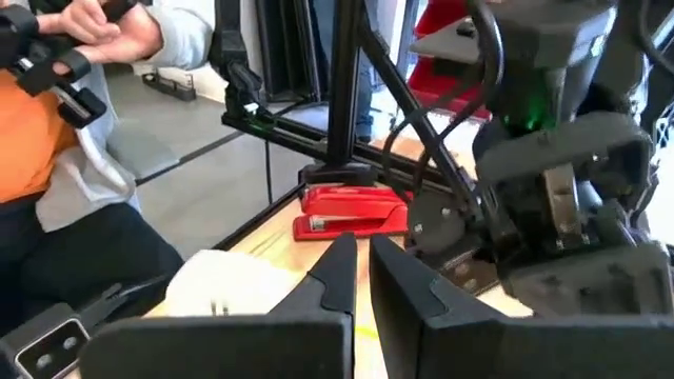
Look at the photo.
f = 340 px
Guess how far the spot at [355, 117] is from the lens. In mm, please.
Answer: Approx. 536 millimetres.
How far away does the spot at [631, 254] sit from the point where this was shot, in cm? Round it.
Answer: Approx. 14 centimetres.
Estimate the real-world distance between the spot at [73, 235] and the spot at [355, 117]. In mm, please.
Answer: Approx. 500 millimetres.
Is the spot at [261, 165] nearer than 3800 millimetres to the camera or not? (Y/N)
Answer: Y.
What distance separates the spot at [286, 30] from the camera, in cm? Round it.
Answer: Approx. 264 centimetres.
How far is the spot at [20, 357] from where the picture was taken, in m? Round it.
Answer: Approx. 0.25 metres.
